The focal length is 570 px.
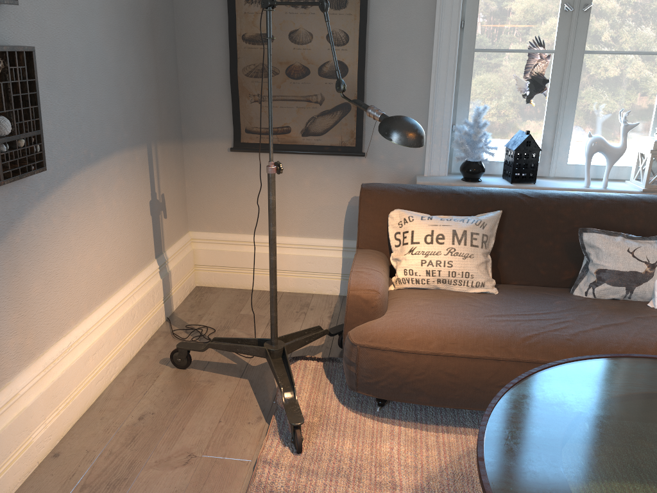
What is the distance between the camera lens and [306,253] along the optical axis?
3.50 m

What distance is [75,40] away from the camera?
2.23 m

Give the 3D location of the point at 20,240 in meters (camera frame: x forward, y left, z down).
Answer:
(1.97, 1.07, -0.01)

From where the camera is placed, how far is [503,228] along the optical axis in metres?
2.68

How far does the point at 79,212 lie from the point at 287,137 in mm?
1324

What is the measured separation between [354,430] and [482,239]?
101cm

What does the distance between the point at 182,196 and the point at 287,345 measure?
1362mm

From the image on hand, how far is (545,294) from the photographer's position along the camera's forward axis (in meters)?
2.54

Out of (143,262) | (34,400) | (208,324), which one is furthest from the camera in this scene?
(208,324)

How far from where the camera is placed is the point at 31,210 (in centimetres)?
202

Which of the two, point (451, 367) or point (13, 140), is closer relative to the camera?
point (13, 140)

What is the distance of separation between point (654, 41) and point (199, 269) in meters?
2.87

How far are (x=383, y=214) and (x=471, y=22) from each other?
1181mm

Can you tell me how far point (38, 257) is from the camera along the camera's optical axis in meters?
2.08

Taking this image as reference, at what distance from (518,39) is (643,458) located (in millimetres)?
2286

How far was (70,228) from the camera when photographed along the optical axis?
89.4 inches

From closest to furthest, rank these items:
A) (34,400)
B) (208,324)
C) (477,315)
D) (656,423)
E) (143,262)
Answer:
(656,423)
(34,400)
(477,315)
(143,262)
(208,324)

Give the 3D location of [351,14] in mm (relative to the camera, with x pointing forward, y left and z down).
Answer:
(3016, -124, -1210)

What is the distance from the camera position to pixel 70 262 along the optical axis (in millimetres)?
2284

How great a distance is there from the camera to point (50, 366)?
7.05 ft

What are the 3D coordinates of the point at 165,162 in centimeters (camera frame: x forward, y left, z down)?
(316, 91, -44)

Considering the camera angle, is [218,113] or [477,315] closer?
[477,315]
